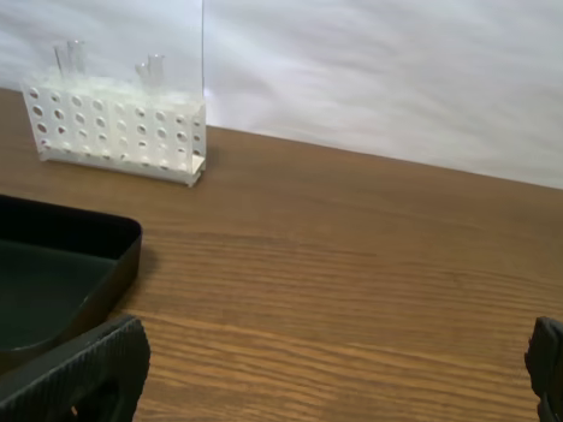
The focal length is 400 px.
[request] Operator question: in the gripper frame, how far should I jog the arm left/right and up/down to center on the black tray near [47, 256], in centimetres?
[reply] left 24.4 centimeters / down 10.7 centimeters
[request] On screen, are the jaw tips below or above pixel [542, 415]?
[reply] above
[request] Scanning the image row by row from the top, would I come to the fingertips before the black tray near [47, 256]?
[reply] no
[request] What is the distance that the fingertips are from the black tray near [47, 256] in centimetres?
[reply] 32.9 centimeters
